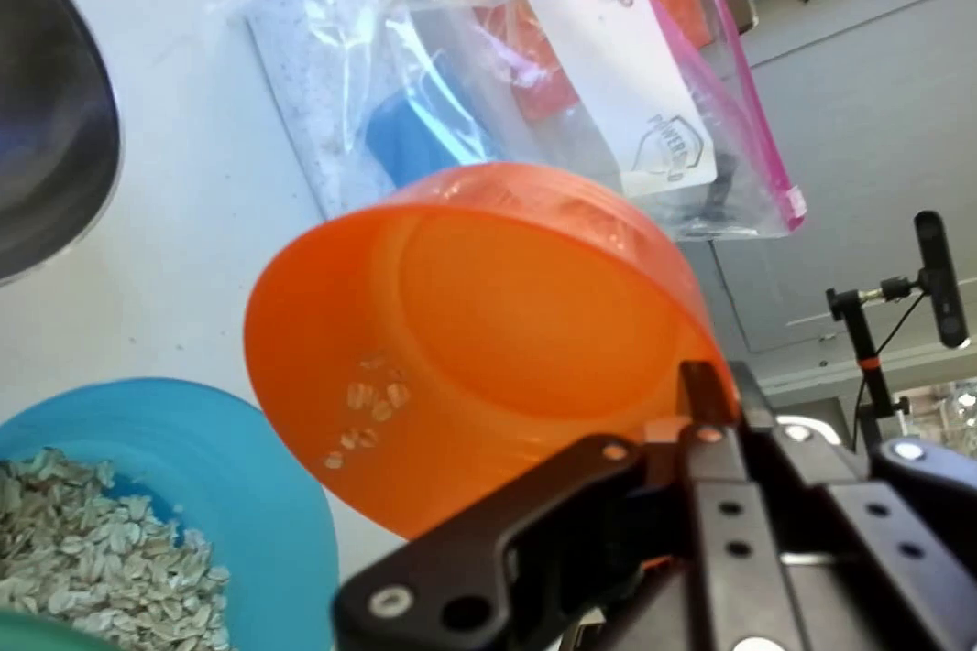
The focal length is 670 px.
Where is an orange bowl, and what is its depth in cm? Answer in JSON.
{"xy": [537, 310], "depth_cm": 18.5}
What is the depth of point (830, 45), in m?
1.241
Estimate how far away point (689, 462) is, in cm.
11.5
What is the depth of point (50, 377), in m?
0.210
